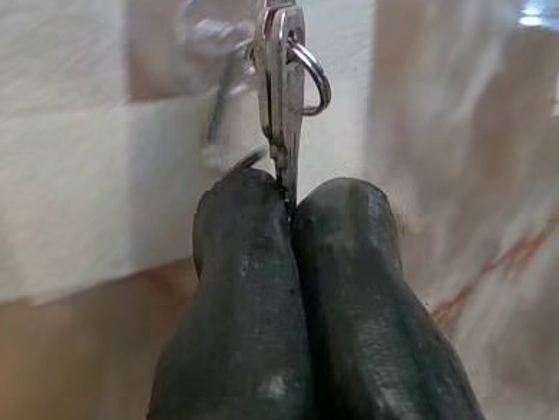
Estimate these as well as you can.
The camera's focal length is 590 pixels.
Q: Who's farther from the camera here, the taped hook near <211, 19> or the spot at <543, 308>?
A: The spot at <543, 308>
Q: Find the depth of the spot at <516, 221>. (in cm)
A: 22.0 cm
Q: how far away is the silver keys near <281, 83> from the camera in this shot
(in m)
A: 0.098 m
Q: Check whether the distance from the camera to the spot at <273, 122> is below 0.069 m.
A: No
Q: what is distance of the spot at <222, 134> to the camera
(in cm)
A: 11.2 cm
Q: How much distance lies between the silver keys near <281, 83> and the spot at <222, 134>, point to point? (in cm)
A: 1.9 cm
